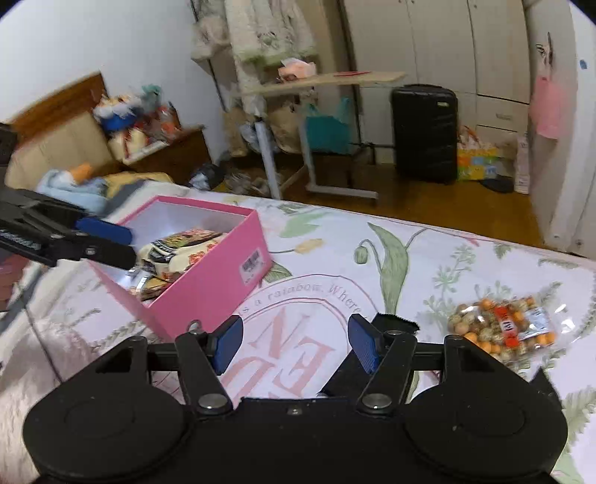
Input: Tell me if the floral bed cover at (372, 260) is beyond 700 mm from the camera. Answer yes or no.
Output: No
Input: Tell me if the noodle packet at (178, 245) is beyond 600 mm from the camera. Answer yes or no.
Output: No
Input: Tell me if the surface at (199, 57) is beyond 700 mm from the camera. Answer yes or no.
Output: Yes
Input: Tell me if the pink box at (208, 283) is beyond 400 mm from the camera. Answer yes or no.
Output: No
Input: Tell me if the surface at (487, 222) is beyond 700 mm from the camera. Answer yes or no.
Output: Yes
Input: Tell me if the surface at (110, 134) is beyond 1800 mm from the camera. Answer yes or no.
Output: No
